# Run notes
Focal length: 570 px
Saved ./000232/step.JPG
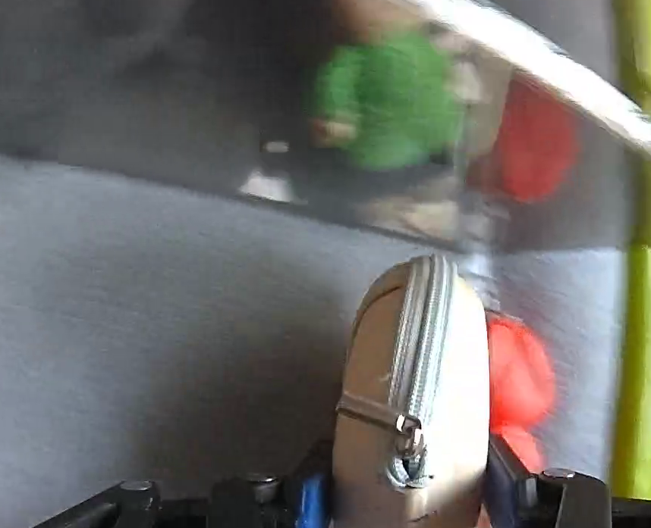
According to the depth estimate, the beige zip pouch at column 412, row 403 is 4.2 inches from the camera.
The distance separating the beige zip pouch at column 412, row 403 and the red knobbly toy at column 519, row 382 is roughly 3.8 inches.
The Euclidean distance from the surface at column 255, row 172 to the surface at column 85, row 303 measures 2.6 inches.
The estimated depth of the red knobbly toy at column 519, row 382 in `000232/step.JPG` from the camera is 7.3 inches.
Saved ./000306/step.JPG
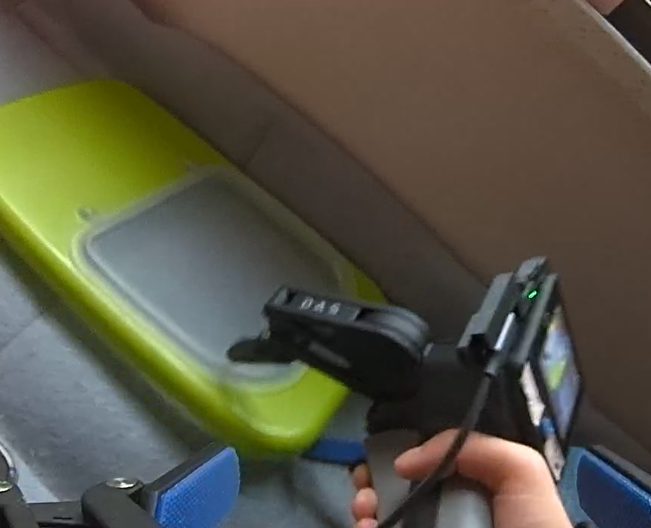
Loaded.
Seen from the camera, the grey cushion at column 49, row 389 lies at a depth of 13.2 inches.
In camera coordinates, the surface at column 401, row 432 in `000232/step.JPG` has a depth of 4.1 inches.
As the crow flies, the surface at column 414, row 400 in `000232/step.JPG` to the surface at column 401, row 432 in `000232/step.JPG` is 0.3 inches.
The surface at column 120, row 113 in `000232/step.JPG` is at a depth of 6.2 inches.
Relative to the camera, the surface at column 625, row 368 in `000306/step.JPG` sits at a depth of 21.1 inches.
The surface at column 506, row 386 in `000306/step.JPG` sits 10.7 inches from the camera.
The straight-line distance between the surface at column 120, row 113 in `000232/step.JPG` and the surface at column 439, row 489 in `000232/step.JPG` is 5.2 inches.
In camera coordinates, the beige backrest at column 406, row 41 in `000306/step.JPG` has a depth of 19.2 inches.
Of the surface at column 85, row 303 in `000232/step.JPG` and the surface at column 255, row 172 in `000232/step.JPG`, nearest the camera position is the surface at column 85, row 303 in `000232/step.JPG`.
